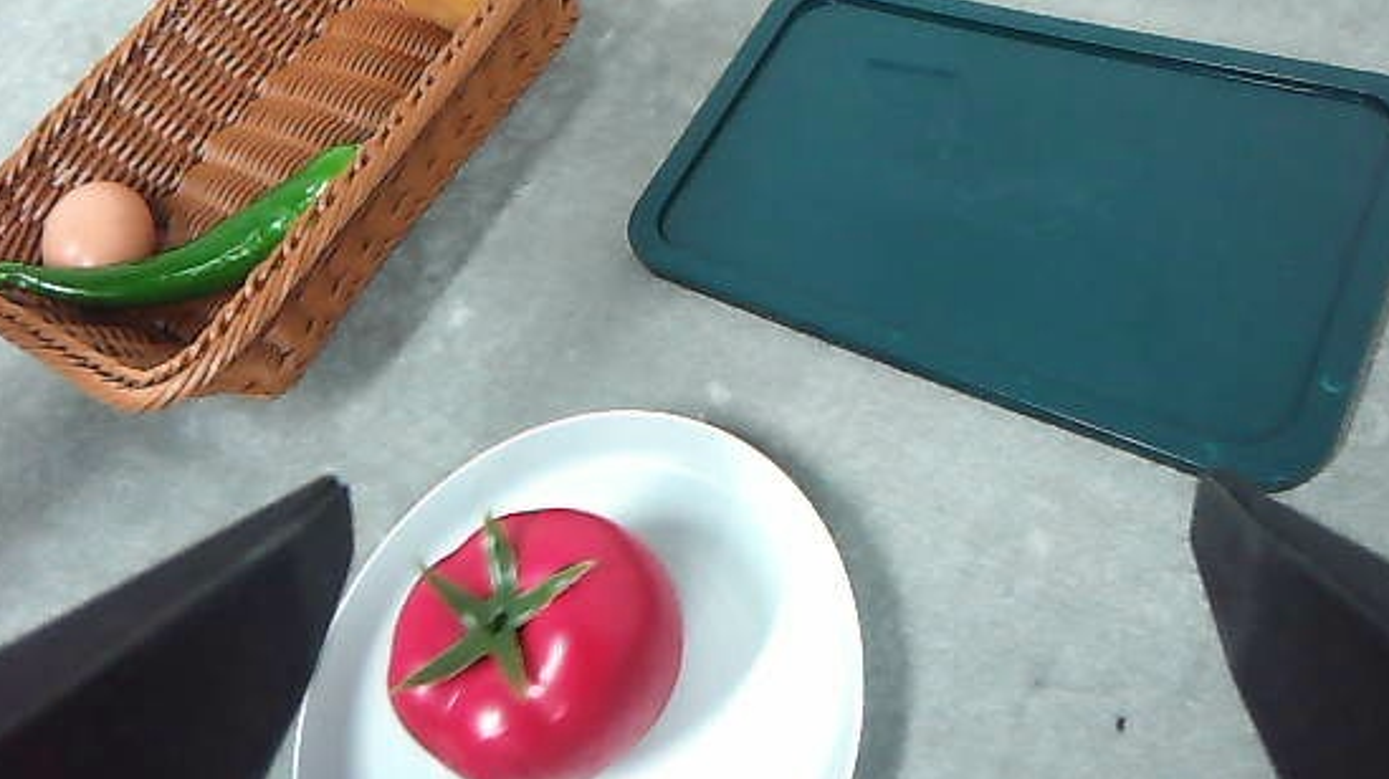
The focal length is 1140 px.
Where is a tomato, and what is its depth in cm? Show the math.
Position in the image: (540, 638)
Endpoints: (445, 556), (633, 744)
Apparent span = sqrt((633 - 445)^2 + (744 - 556)^2) = 266 px
Physical span ≈ 7.7 cm
Depth = focal length * physical span / apparent span = 1140 * 7.7 / 266 = 33.0 cm
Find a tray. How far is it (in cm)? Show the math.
Position in the image: (1137, 239)
Endpoints: (725, 78), (1382, 305)
Apparent span = sqrt((1382 - 725)^2 + (305 - 78)^2) = 695 px
Physical span ≈ 26.4 cm
Depth = focal length * physical span / apparent span = 1140 * 26.4 / 695 = 43.3 cm
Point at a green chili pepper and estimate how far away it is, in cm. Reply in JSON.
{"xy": [213, 264], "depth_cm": 47.2}
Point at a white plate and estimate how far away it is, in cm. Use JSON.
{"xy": [747, 757], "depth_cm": 33.6}
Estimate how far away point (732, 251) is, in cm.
44.2
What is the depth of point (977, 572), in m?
0.35
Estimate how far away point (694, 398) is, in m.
0.41
